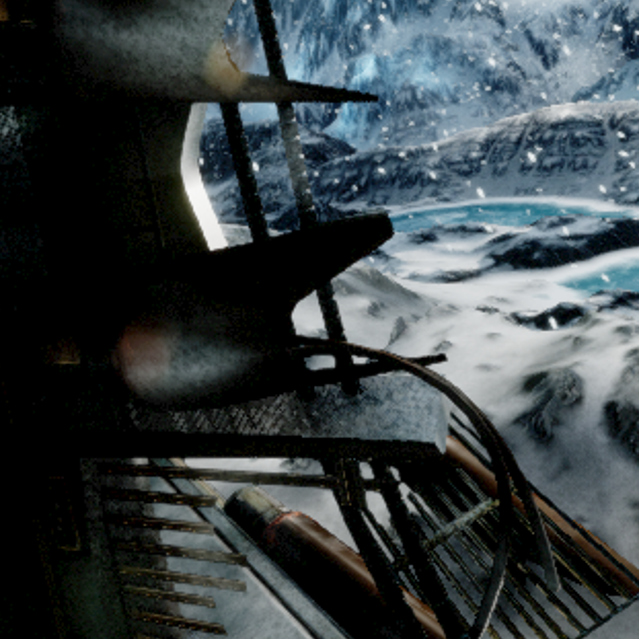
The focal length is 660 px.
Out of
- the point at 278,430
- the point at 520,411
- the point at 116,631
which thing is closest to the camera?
the point at 278,430

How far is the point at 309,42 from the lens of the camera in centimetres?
3918

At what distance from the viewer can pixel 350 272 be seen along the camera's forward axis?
735 centimetres

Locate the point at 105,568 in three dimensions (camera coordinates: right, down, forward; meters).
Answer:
(-0.56, 0.63, 1.79)

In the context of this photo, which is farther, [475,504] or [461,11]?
[461,11]

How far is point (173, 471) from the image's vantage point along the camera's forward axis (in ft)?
5.40

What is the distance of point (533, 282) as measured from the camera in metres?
8.84

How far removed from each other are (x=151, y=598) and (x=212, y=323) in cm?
95

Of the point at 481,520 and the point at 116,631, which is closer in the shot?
the point at 116,631

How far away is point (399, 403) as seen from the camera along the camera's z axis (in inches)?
60.2

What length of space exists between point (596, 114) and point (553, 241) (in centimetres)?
762

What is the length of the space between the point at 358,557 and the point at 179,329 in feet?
4.43

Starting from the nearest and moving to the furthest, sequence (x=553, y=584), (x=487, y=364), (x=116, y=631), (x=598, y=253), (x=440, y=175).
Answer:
(x=553, y=584) → (x=116, y=631) → (x=487, y=364) → (x=598, y=253) → (x=440, y=175)

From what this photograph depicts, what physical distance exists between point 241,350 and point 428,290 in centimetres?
711

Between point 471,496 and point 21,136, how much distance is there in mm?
2111

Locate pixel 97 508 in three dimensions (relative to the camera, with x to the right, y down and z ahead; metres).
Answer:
(-0.57, 0.47, 1.73)

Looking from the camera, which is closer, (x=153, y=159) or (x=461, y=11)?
(x=153, y=159)

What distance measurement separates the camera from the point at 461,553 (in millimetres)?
2874

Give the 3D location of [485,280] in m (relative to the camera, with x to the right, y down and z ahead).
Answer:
(2.13, -0.59, 9.33)

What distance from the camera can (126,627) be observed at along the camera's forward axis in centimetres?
185

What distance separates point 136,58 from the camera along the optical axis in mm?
1268

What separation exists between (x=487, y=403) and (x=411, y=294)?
394 cm

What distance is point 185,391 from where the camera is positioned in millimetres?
1500
